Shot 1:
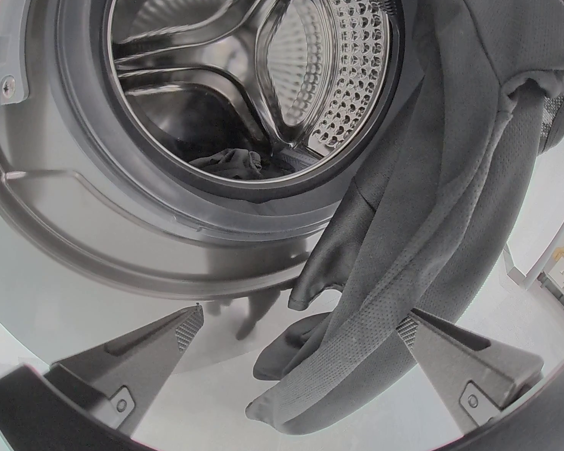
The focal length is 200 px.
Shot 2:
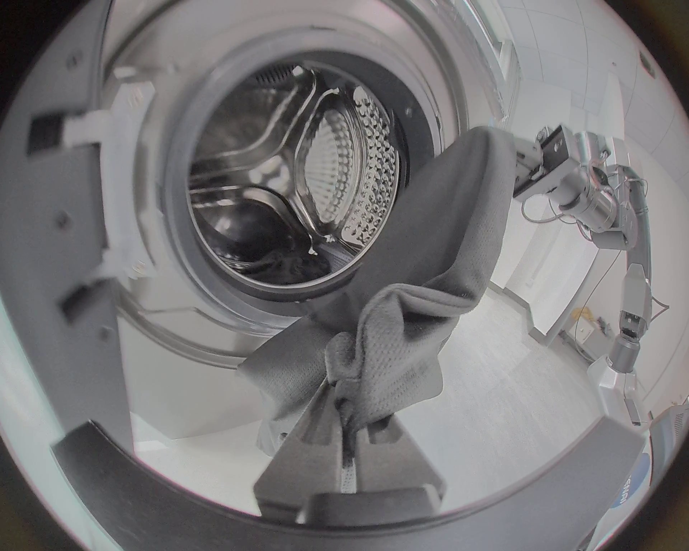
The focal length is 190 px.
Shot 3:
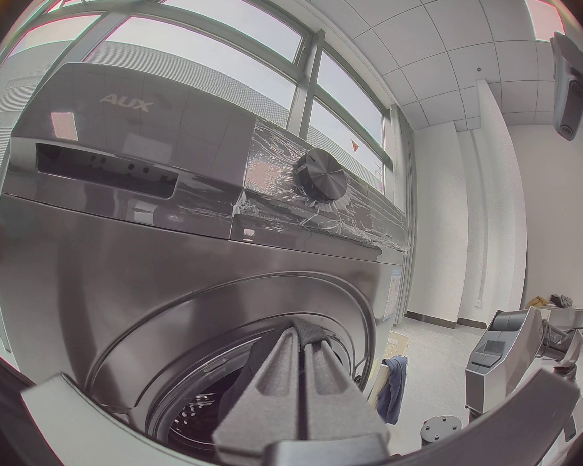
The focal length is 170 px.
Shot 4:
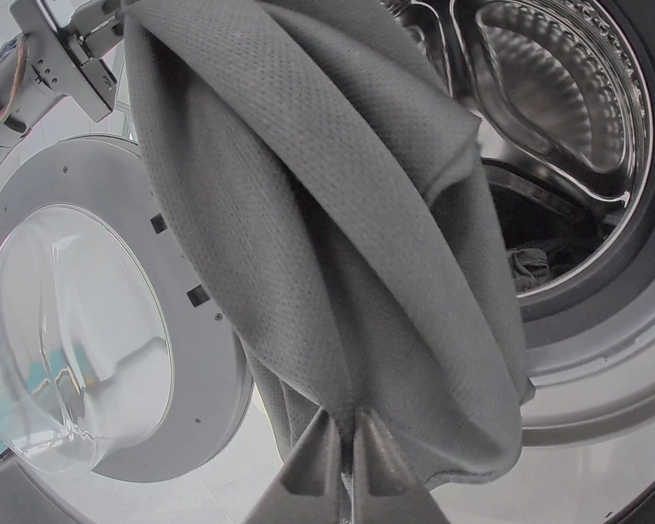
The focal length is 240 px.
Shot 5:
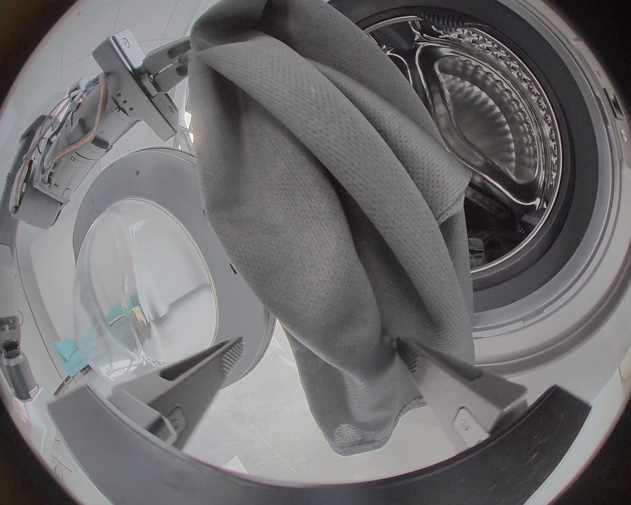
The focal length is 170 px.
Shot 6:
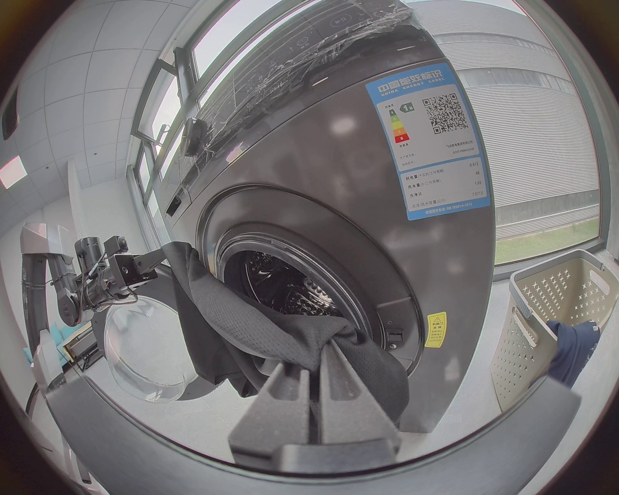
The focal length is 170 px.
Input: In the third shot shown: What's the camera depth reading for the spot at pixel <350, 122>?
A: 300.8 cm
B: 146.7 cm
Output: B: 146.7 cm
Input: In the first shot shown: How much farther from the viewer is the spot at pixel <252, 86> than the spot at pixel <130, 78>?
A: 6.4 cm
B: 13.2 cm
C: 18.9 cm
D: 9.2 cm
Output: D: 9.2 cm
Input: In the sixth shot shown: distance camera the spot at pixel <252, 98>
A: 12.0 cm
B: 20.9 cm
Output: A: 12.0 cm
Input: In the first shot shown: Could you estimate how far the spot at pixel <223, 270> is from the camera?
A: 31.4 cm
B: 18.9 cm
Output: B: 18.9 cm
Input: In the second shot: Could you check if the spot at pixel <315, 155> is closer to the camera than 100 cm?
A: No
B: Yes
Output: B: Yes
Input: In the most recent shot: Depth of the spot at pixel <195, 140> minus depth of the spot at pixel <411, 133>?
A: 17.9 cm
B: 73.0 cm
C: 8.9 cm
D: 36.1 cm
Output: C: 8.9 cm
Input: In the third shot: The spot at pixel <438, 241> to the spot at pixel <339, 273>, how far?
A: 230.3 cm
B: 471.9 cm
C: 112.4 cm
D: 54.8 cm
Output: A: 230.3 cm
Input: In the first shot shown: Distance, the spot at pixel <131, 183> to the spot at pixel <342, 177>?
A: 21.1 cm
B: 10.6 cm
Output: A: 21.1 cm
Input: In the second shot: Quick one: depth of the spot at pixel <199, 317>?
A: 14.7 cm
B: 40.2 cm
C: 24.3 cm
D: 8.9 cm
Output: A: 14.7 cm
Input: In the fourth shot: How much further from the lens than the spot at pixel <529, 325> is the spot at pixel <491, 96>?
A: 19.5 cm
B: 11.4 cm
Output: B: 11.4 cm
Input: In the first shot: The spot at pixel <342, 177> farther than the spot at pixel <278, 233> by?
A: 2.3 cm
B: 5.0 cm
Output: B: 5.0 cm
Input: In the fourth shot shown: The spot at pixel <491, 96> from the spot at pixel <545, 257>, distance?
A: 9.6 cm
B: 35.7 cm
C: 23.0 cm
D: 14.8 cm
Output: C: 23.0 cm
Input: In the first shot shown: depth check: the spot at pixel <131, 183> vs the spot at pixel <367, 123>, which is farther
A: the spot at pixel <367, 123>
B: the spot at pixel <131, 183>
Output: A: the spot at pixel <367, 123>
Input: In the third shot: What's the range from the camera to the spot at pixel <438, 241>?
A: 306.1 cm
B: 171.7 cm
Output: B: 171.7 cm
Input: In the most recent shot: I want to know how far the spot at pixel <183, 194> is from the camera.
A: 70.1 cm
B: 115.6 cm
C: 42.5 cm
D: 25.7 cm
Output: D: 25.7 cm
